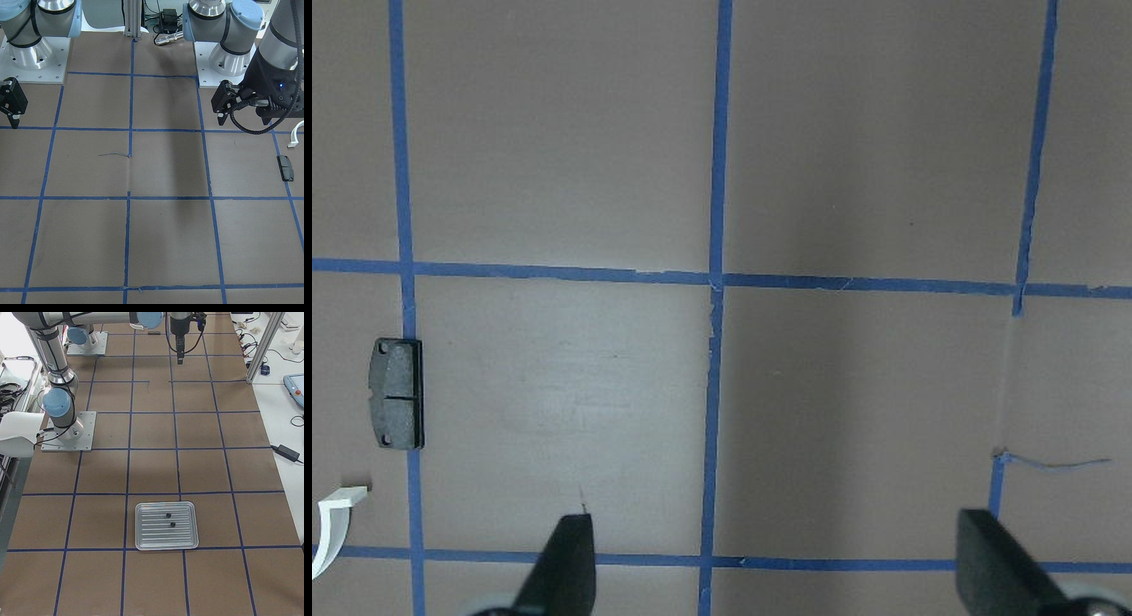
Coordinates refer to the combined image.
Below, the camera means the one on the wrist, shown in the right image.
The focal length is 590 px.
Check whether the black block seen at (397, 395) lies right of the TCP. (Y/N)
N
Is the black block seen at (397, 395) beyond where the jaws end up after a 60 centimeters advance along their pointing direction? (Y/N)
N
